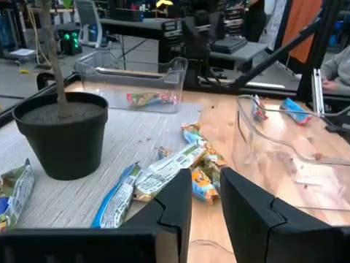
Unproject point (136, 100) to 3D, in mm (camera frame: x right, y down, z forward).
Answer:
(-91, -76, 570)

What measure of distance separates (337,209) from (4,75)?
13.236 ft

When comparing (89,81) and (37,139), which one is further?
(89,81)

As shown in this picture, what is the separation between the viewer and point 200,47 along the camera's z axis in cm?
68.2

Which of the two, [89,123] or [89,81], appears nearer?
[89,123]

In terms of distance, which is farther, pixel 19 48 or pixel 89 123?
pixel 19 48

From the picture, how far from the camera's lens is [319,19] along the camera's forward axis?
0.635m

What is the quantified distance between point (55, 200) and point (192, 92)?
1.693 ft

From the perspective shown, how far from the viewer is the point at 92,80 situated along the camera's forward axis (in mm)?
552

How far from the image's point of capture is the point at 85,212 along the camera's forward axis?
0.294 meters

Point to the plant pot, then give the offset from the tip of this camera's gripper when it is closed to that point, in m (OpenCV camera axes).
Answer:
(62, 139), offset (-0.154, -0.011, 0.188)

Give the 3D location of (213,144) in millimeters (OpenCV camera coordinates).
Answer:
(76, 25, 463)

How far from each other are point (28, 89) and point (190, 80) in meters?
2.858

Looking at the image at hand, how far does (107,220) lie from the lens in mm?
259

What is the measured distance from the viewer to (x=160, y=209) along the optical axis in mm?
67

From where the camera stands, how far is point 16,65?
3761 mm

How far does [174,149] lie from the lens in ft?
1.423

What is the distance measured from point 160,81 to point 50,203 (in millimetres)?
338
